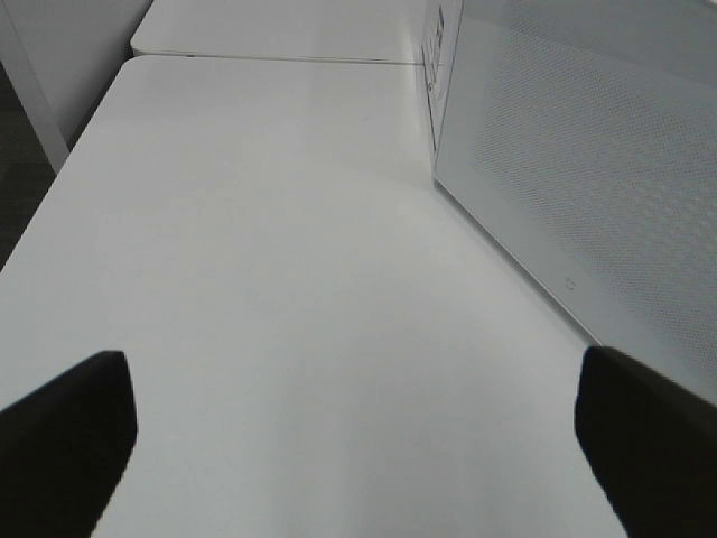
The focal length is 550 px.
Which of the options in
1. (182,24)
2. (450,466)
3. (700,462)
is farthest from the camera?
(182,24)

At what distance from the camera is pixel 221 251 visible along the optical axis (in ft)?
1.460

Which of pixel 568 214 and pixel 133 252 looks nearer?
pixel 568 214

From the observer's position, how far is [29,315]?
1.315 ft

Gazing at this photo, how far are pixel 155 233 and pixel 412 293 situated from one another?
217 millimetres

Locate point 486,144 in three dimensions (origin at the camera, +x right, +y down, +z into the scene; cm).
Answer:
(10.0, -7.7, 42.5)

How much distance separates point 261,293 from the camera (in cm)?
41.7

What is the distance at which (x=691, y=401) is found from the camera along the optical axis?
92 mm

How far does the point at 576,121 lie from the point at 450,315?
157mm

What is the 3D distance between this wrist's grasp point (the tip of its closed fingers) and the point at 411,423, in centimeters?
24.3

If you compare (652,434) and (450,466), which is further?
(450,466)

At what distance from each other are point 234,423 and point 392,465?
0.101 m

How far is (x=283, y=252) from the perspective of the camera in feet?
1.459

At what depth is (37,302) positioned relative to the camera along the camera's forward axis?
409 mm

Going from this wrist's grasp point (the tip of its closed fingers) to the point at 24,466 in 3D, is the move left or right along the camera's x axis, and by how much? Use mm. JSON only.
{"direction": "left", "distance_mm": 49}

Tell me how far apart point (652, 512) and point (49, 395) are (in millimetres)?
105

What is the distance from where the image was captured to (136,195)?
49.1 centimetres

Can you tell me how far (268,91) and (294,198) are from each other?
0.180 metres

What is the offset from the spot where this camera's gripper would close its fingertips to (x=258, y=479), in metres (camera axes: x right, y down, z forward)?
(-0.057, 0.104, 0.202)

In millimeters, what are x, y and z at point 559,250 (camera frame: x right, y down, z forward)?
(143, 4, 391)

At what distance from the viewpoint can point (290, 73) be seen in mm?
637

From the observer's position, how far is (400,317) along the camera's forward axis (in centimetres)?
40.3

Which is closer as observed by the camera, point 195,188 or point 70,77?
point 195,188

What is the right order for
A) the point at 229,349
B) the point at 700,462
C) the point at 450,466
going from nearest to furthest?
the point at 700,462, the point at 450,466, the point at 229,349

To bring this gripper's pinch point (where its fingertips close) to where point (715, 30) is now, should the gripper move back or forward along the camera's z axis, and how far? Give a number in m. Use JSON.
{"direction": "forward", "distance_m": 0.127}

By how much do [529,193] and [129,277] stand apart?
30.5 cm

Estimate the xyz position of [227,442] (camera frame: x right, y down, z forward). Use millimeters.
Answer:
(-78, 120, 338)
